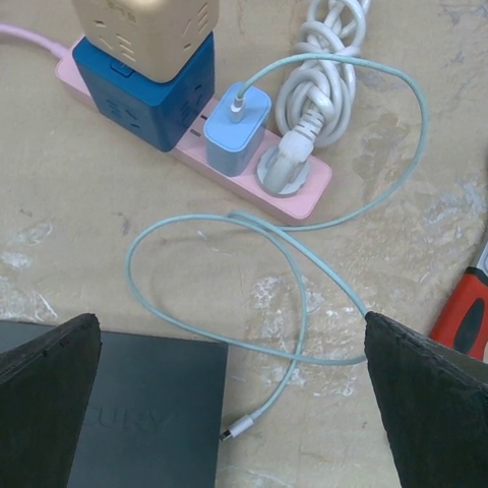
(1) A speaker who always confuses left and right asks for 'the left one' of the blue block near x=156, y=109 and the pink adapter in this picture. Which do they actually want, the blue block near x=156, y=109 or the pink adapter?
Solution: The pink adapter
(2) Would a robot be mistaken if it reported that the light blue plug appears right of the blue block near x=156, y=109 in the camera image?
Solution: No
(3) If you crop this photo a little at a time from the bottom edge, which of the pink adapter or the blue block near x=156, y=109 gets cut off first?
Solution: The pink adapter
